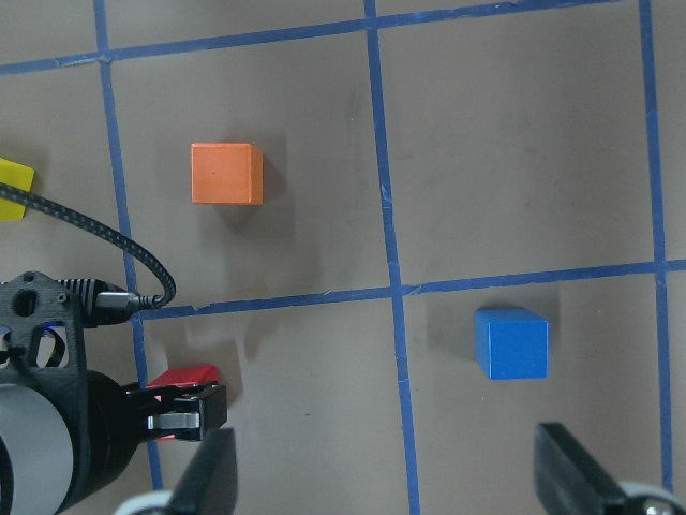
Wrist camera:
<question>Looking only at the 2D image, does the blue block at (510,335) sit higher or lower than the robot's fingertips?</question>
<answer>Higher</answer>
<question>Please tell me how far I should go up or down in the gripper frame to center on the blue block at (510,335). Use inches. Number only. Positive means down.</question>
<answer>1.3</answer>
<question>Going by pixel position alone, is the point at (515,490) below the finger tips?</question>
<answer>Yes</answer>
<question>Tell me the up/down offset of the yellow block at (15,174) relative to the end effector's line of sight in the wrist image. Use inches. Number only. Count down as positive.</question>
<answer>-3.9</answer>
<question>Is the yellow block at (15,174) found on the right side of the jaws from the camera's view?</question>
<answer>No</answer>
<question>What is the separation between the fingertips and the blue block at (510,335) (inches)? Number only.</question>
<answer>10.8</answer>
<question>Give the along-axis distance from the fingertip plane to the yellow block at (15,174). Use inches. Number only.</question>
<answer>11.3</answer>
